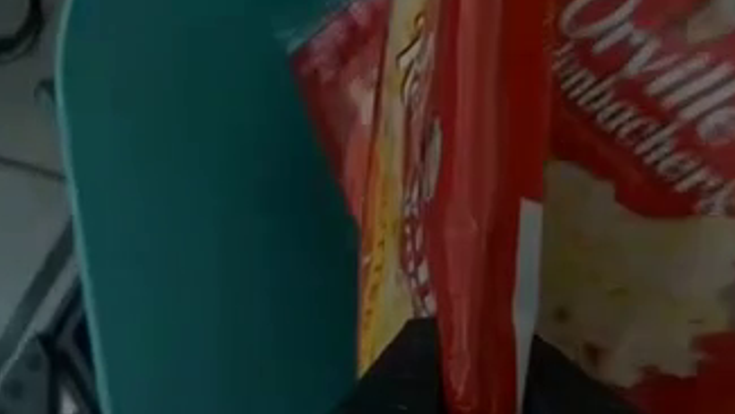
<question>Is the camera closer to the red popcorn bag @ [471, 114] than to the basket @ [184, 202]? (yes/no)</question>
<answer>Yes.</answer>
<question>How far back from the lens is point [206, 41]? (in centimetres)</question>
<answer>24.1</answer>
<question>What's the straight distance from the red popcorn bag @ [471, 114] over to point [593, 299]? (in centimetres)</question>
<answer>6.4</answer>
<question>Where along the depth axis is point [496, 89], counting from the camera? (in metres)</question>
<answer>0.080</answer>
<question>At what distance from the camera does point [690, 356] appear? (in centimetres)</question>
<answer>12.5</answer>
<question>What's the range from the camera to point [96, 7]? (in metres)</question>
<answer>0.211</answer>
